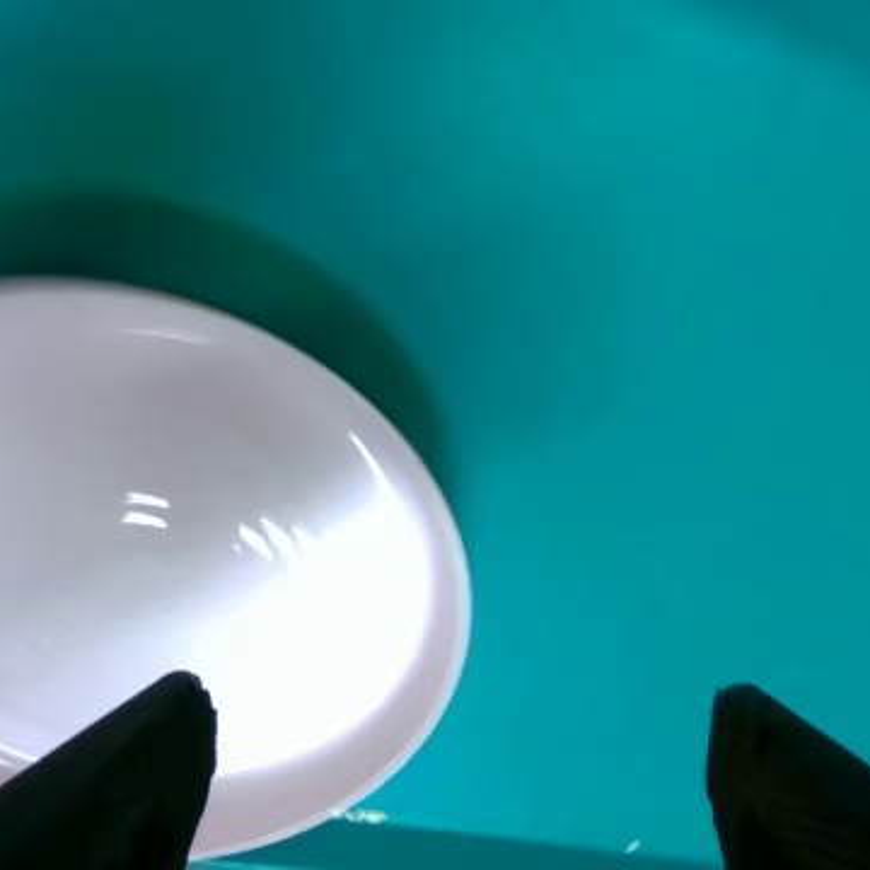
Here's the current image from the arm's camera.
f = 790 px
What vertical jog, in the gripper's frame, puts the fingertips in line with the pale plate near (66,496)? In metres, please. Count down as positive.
+0.036
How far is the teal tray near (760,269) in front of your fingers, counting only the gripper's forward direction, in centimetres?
15.7
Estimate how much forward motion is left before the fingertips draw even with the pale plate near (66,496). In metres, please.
0.114
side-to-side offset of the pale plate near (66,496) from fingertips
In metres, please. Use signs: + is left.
+0.109
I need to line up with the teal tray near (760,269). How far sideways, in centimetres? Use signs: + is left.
-8.6
